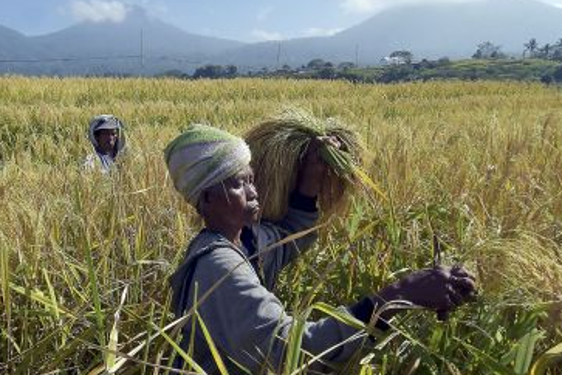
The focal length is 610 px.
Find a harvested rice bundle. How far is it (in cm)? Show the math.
Pixel: (290, 152)
Edges: (251, 151), (373, 183)
Apparent span = sqrt((373 - 251)^2 + (183 - 151)^2) = 126 px
Real span: about 40.4 cm
Distance = focal length * real span / apparent span = 610 * 40.4 / 126 = 195.6 cm
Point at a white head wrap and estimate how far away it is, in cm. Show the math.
Pixel: (203, 158)
Edges: (169, 172), (245, 143)
Apparent span = sqrt((245 - 169)^2 + (172 - 143)^2) = 81 px
Real span: about 21.9 cm
Distance = focal length * real span / apparent span = 610 * 21.9 / 81 = 164.9 cm
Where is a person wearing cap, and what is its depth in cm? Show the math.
Pixel: (254, 271)
Edges: (164, 160), (353, 355)
Apparent span = sqrt((353 - 164)^2 + (355 - 160)^2) = 272 px
Real span: about 67.4 cm
Distance = focal length * real span / apparent span = 610 * 67.4 / 272 = 151.2 cm
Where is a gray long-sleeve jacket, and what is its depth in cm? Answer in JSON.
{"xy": [246, 307], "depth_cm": 141.7}
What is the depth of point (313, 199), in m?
2.000
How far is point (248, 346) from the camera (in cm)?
142.7
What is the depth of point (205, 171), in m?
1.617
